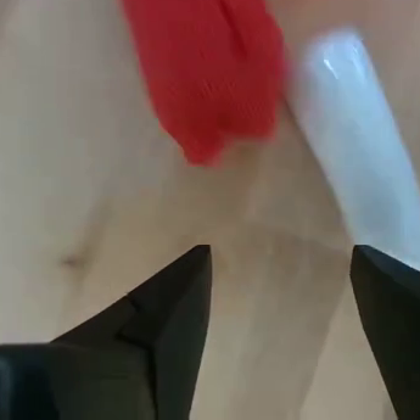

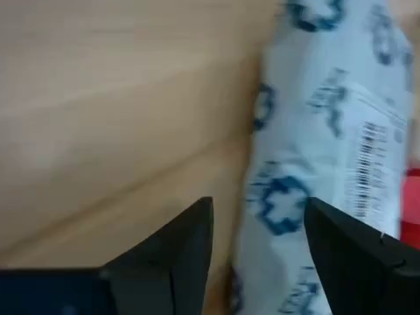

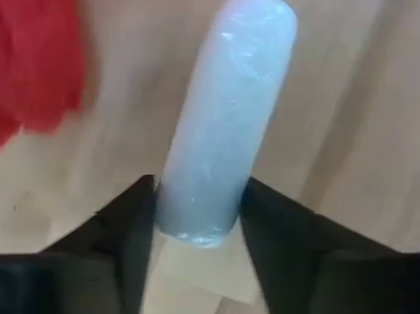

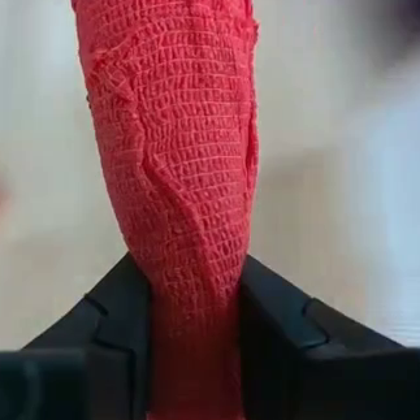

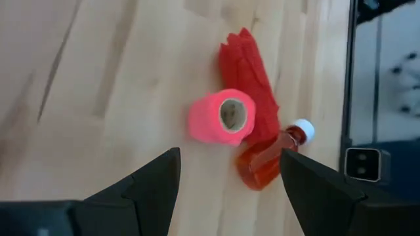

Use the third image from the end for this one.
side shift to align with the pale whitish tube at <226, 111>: right by 0.4 centimetres
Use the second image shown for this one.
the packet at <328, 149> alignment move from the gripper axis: right by 3.1 centimetres; up by 1.8 centimetres
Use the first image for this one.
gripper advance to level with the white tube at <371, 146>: 3.3 centimetres
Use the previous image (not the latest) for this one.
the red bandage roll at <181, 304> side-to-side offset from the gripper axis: left by 0.6 centimetres
